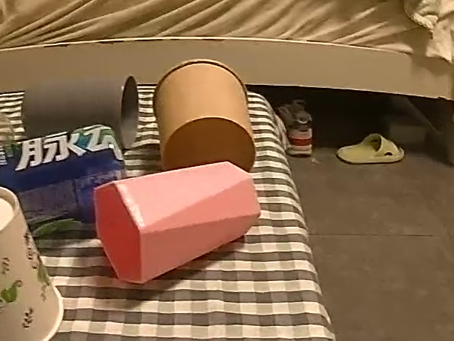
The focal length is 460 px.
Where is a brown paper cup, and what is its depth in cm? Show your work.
Pixel: (199, 102)
Edge pixels: (157, 125), (247, 111)
Size in pixels = sqrt((247 - 157)^2 + (125 - 111)^2) = 91 px
Actual size: about 7.1 cm
Distance from the camera = focal length * actual size / size in pixels = 460 * 7.1 / 91 = 35.9 cm
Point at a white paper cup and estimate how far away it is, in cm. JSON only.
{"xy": [4, 299], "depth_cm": 23.5}
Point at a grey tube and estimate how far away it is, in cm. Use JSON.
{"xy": [53, 106], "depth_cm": 40.4}
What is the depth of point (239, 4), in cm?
114.8
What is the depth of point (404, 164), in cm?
140.8
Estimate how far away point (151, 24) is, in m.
1.196
